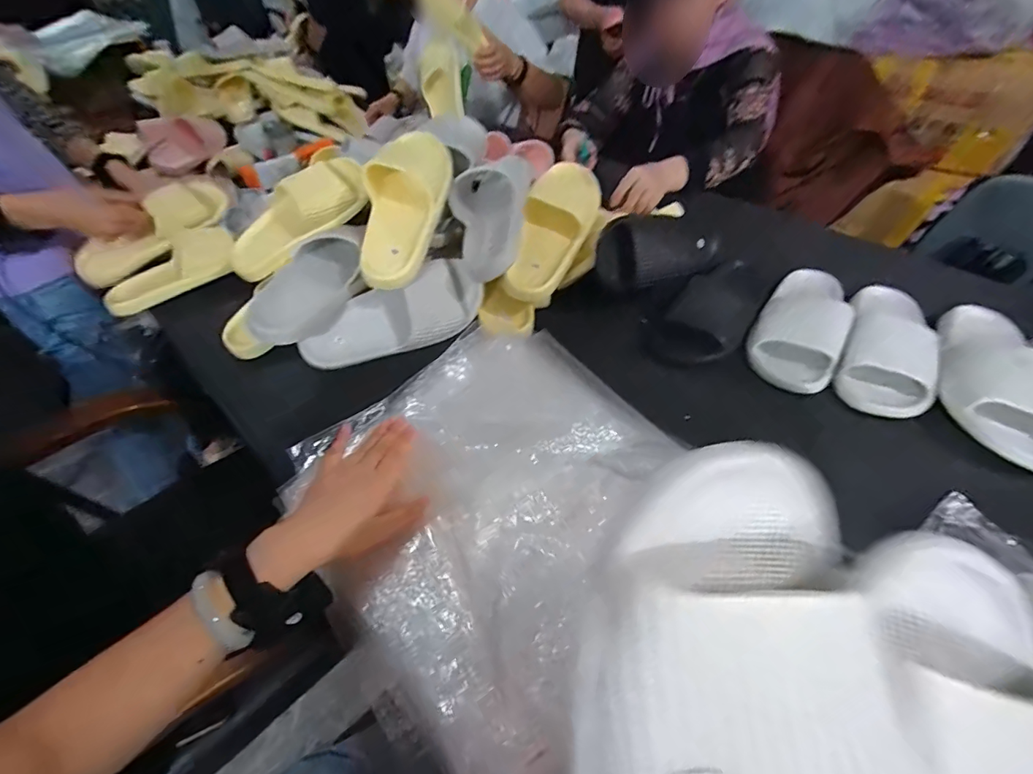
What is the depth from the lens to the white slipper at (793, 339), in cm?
66.8
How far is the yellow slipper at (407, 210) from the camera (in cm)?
64.2
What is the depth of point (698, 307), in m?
0.673
